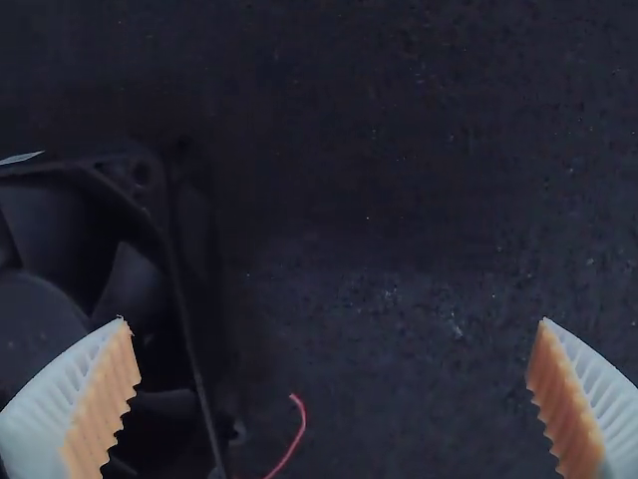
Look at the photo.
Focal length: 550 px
Find the distance between the surface at 503,114 and the camera. -> 13 cm.
Find the distance between the surface at 612,86 and the camera. -> 13 cm.
Find the distance between the surface at 364,168 and the camera. -> 14 cm.
Find the distance between the surface at 168,123 and the camera. -> 13 cm.
Find the distance between the black cooling fan seen at 91,289 and the camera. -> 11 cm.
Find the distance between the surface at 197,59 and the camera. -> 13 cm.
